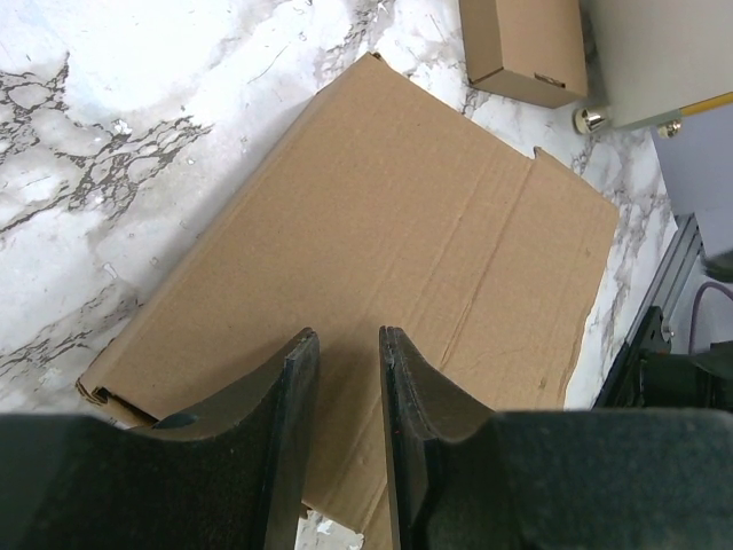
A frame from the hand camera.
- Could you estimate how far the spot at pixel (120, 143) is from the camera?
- Roughly 183 millimeters.
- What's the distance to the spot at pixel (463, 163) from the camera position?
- About 199 millimeters.
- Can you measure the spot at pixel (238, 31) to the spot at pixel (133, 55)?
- Somewhere around 55 millimeters.
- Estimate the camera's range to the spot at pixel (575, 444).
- Estimated at 32 millimeters.
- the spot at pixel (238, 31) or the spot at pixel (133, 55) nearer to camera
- The spot at pixel (133, 55).
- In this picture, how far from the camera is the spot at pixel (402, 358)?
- Close to 111 millimeters.
